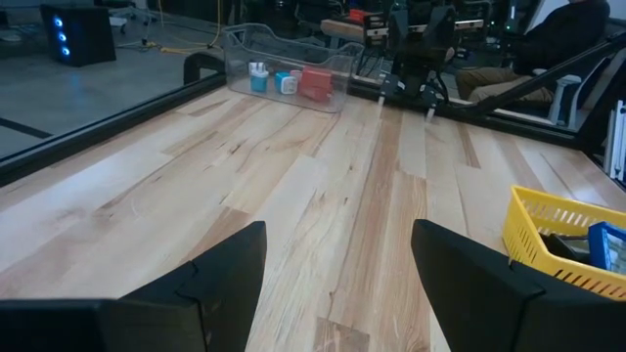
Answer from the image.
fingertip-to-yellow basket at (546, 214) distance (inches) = 12.9
